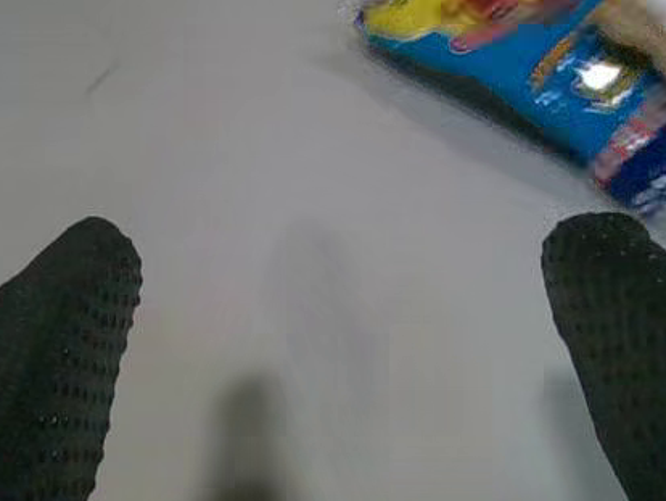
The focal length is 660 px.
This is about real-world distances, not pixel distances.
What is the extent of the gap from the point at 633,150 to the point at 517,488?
0.380 feet

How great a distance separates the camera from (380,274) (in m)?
0.181

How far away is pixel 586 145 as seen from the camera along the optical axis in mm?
212

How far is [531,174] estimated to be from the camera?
0.223m

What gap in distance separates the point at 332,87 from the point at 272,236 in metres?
0.093

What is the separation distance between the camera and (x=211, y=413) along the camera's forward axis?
0.479ft

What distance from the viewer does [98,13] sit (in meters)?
0.299

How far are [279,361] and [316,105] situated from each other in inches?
4.77

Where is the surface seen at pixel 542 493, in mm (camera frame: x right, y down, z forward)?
(42, 49, 138)

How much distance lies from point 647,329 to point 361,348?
0.091 metres

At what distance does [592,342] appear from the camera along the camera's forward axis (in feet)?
0.292

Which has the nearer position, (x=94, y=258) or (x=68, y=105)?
(x=94, y=258)

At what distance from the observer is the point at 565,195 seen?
0.215m

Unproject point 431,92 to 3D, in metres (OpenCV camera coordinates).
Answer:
(0.039, -0.063, 0.261)

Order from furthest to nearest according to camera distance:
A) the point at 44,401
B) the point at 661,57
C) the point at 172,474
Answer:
the point at 661,57
the point at 172,474
the point at 44,401

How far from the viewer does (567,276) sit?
0.096m

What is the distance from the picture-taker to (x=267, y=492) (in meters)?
0.134

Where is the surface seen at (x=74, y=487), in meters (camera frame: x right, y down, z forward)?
(-0.029, 0.027, 0.073)

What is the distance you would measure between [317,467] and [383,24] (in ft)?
0.606

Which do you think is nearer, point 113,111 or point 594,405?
point 594,405

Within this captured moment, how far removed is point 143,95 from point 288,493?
6.55 inches

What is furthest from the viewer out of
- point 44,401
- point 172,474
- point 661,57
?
point 661,57

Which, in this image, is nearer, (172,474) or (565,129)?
(172,474)
